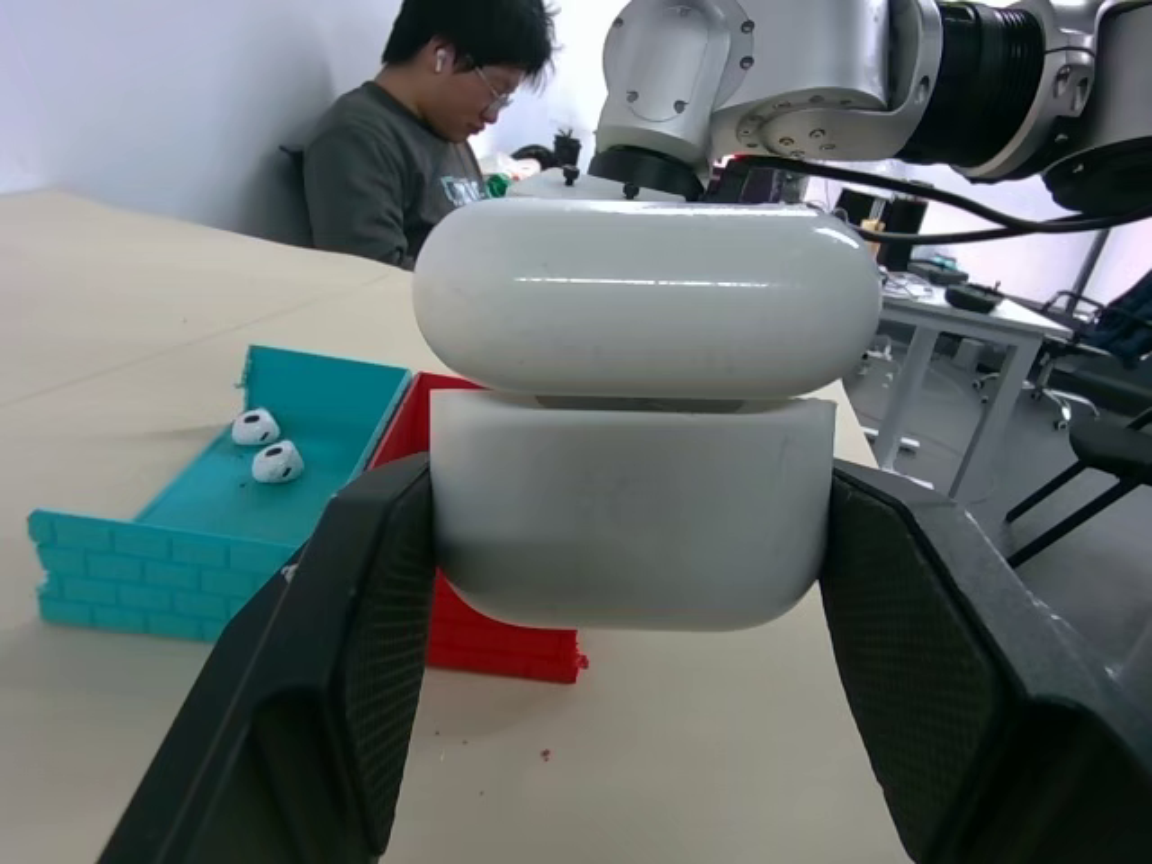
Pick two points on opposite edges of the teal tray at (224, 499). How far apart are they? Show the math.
True span ≈ 17.0 cm
Edges: (59, 624), (399, 369)
Span in pixels = √((399 - 59)² + (624 - 369)²) = 425 px
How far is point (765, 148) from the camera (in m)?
0.302
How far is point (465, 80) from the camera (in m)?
0.955
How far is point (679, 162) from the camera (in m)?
0.301
